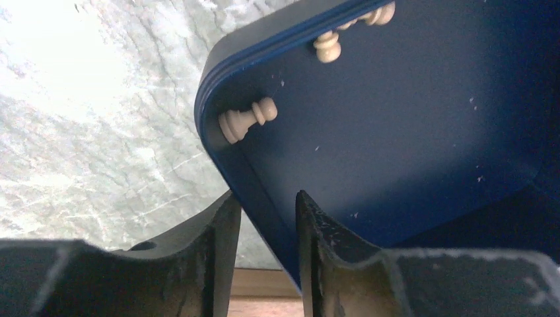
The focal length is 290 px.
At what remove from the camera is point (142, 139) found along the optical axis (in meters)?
0.149

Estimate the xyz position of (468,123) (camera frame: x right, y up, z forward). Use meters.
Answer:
(0.116, 0.023, 0.173)

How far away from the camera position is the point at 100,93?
0.440 feet

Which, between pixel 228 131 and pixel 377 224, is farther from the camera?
pixel 377 224

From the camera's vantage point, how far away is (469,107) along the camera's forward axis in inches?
6.61

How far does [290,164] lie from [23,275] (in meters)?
0.140

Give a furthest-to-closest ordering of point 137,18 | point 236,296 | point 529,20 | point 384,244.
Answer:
point 384,244, point 236,296, point 529,20, point 137,18

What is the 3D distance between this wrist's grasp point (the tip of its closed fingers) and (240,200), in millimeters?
26

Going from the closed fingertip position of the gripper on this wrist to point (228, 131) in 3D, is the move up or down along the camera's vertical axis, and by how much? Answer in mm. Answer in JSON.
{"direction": "up", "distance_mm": 32}

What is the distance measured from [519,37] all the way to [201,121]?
0.559ft

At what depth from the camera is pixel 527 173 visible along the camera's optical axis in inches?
8.04

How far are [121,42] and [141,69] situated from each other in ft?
0.043

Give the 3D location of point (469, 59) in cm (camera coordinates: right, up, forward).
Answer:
(10.2, 5.4, 15.2)

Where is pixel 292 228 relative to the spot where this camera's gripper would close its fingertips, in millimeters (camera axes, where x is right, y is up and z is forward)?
(15, -28, 43)

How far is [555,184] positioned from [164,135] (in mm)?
261

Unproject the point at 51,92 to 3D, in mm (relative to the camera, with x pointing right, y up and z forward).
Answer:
(-105, 32, 130)

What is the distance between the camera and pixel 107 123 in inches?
5.57

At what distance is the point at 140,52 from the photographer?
5.05 inches

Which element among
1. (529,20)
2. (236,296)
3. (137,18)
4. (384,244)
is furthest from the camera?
(384,244)

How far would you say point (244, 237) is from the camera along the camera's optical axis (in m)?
0.195

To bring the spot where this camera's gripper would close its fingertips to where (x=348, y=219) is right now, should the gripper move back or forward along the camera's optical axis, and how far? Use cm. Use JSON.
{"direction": "forward", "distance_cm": 4.8}

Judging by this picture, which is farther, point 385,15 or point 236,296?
point 236,296

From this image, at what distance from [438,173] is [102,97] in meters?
0.203

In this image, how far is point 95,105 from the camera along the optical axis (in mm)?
136

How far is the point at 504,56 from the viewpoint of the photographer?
154 millimetres

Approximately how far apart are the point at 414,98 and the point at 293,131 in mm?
70
